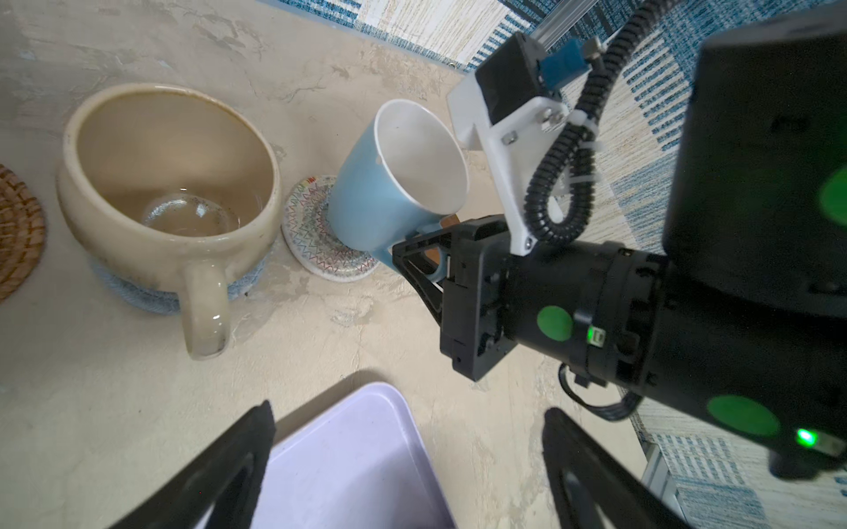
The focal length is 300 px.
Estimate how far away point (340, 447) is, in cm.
22.9
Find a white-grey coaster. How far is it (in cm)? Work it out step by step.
Position in the image: (316, 247)
Edges: (296, 184), (349, 281)
Size in the image = √((349 − 296)² + (281 − 184)²) = 111 px
True size ≈ 9.9 cm
Depth = focal length × true size / size in the image = 300 × 9.9 / 111 = 26.8 cm
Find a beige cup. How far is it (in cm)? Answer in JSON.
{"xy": [170, 182], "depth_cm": 20.1}
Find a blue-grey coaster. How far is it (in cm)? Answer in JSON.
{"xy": [138, 296], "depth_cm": 18.8}
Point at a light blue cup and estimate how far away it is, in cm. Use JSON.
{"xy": [381, 192], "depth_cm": 18.5}
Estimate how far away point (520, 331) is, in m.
0.144
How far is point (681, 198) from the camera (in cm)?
8.9
